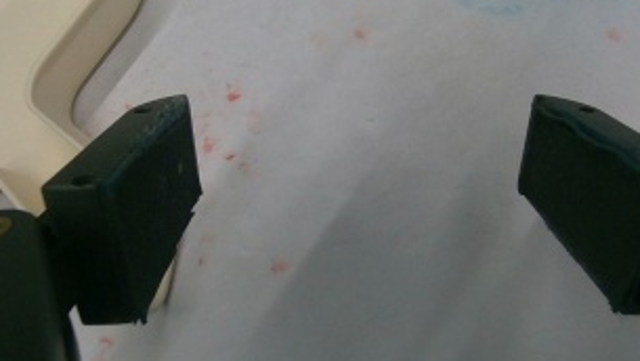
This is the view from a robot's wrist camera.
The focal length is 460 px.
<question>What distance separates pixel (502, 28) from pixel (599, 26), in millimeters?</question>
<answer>25mm</answer>
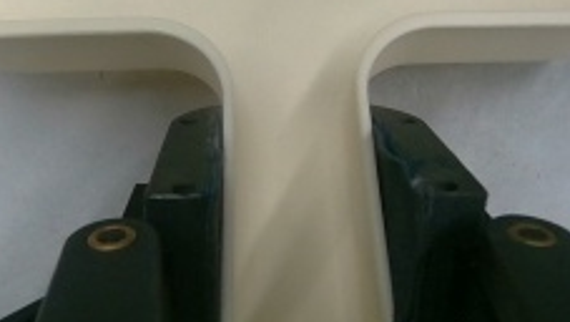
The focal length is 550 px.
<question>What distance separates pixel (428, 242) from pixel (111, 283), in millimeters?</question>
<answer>43mm</answer>
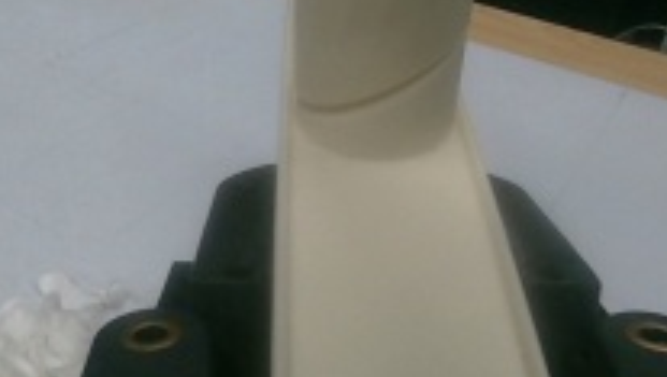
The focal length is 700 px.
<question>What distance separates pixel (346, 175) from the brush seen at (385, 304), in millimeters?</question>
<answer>22mm</answer>
